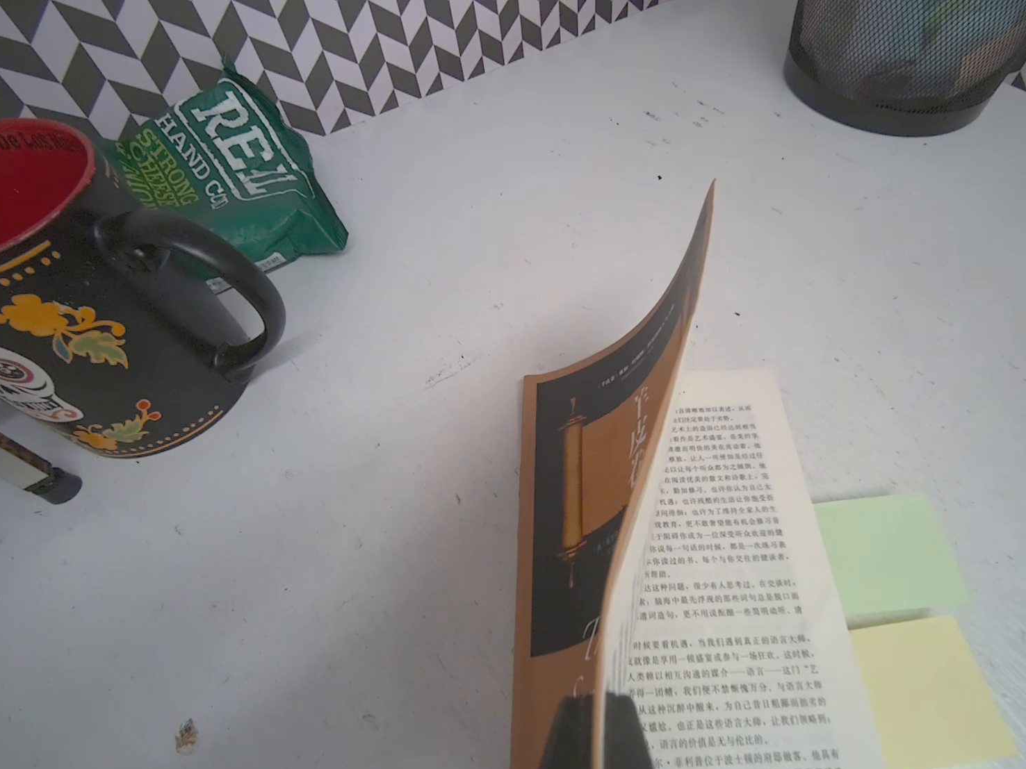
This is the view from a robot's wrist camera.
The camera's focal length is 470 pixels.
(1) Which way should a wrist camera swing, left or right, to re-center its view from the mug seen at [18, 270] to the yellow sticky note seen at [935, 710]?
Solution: Right
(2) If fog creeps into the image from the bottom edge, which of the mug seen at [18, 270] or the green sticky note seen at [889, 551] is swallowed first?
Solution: The green sticky note
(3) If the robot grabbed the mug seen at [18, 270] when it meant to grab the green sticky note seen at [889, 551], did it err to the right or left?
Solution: Left
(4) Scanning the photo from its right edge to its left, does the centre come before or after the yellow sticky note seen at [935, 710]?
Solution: After
